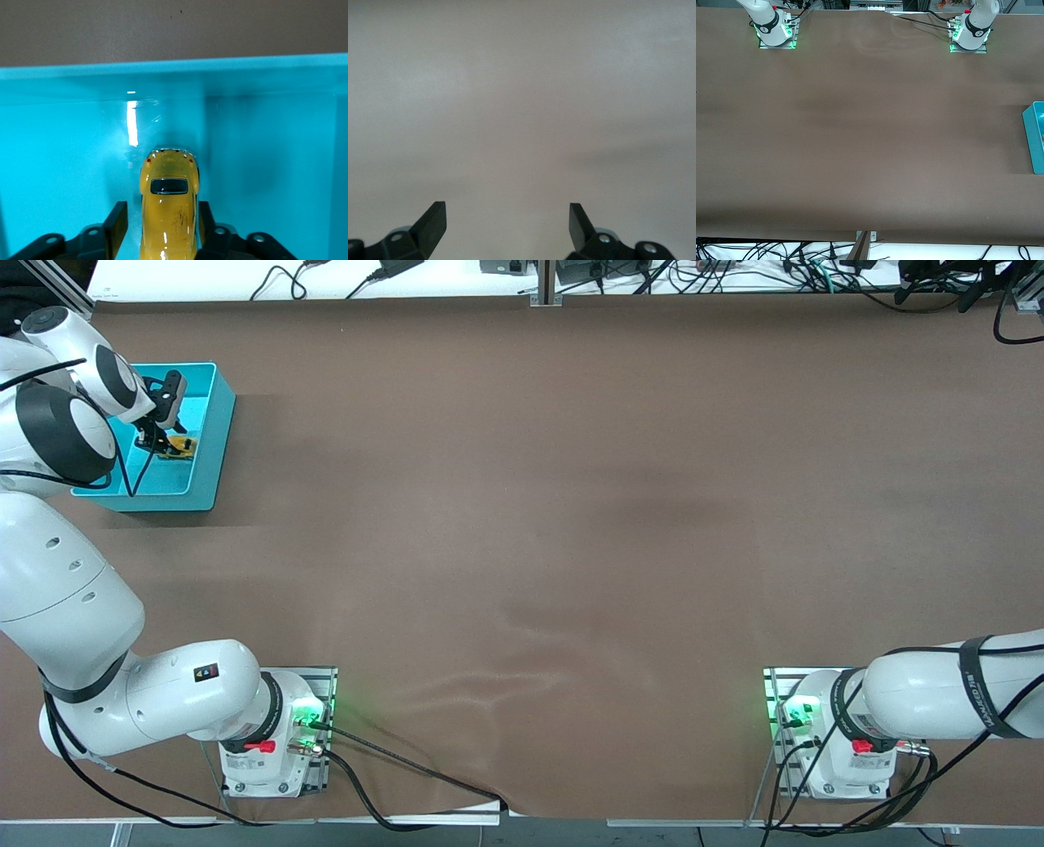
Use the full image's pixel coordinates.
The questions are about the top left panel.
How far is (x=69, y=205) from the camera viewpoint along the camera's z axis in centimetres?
18.3

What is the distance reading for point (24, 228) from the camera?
0.606 ft

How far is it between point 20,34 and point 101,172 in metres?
0.125

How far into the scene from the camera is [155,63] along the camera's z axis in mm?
83

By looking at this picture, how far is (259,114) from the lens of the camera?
0.575 ft

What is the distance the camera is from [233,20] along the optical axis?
162mm

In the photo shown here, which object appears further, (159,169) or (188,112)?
(188,112)

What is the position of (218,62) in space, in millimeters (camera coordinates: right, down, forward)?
(17, -28, 84)

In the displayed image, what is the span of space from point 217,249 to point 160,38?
147mm

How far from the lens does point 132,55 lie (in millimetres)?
164

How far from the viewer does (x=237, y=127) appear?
0.177 meters

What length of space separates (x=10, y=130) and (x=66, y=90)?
0.098 m

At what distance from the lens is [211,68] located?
3.34 inches

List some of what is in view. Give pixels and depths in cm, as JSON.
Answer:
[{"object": "yellow beetle car", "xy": [168, 208], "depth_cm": 13.8}]

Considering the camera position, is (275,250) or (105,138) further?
(105,138)

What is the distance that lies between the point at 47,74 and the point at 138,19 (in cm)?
10.5

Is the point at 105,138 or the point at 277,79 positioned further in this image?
the point at 105,138

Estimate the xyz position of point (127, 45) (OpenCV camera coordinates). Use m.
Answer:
(-0.037, -0.068, 0.163)
